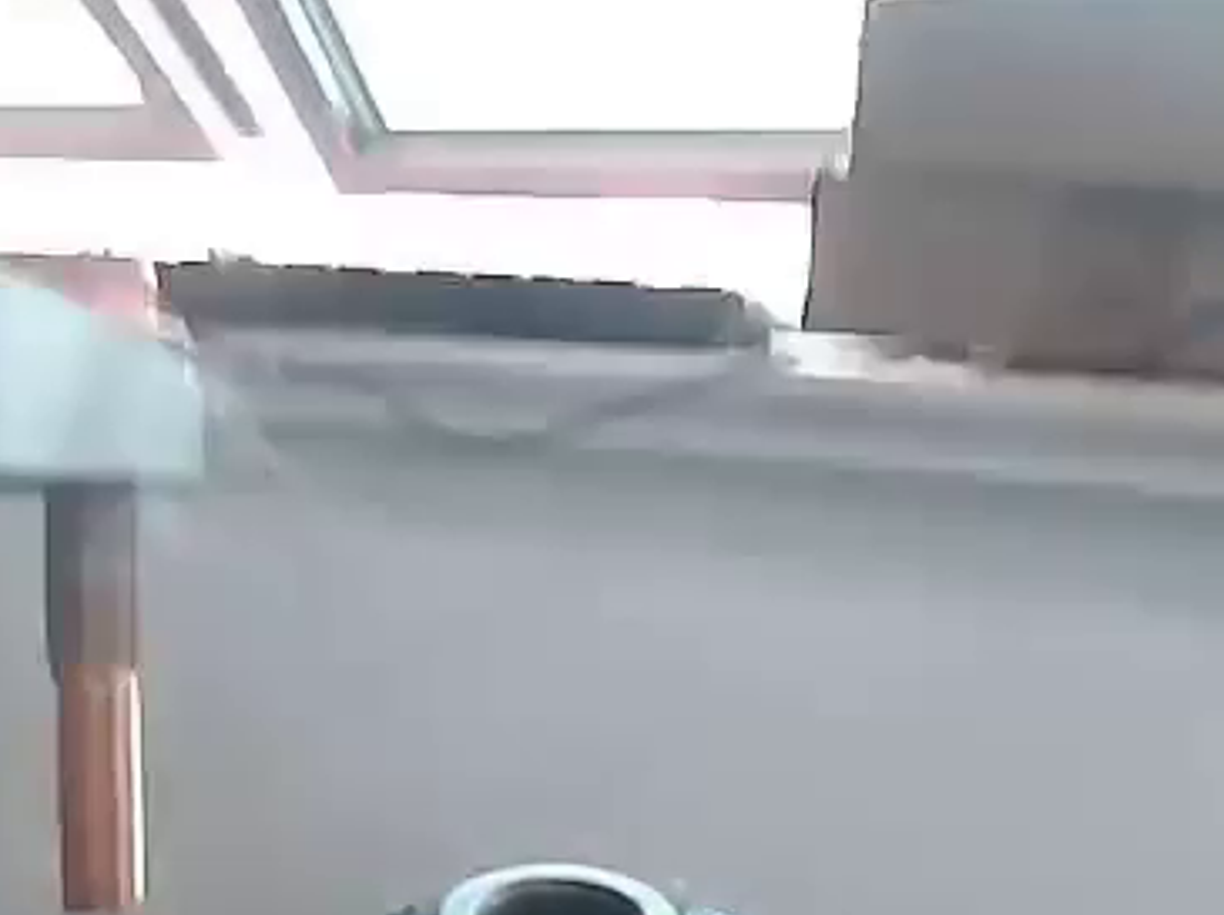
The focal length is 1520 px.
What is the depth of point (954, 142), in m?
0.338
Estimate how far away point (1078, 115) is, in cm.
33.1
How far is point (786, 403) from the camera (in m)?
0.354
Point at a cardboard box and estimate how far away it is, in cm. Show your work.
Location: (950, 263)
Endpoints: (1155, 373), (1166, 199)
Apparent size = sqrt((1166 - 1155)**2 + (373 - 199)**2) = 174 px
True size ~ 3.8 cm
Depth = focal length * true size / apparent size = 1520 * 3.8 / 174 = 33.2 cm
